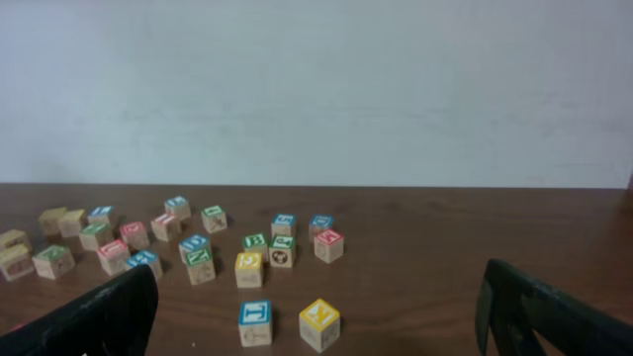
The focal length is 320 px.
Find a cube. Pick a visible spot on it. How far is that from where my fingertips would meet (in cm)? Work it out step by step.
Where the fingertips would meet: at (312, 294), depth: about 9.5 cm
Cube: at (255, 311), depth: about 32.2 cm
Forward = object depth - fingertip depth = 32.2 - 9.5 = 22.7 cm
Right of the fingertips: about -5.8 cm
Down from the fingertips: about 10.0 cm
Distance = sqrt(forward^2 + right^2 + down^2) = sqrt(22.7^2 + (-5.8)^2 + 10.0^2) = 25.5 cm
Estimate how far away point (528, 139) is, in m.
0.593
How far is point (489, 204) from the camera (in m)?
0.571
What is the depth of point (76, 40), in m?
0.573
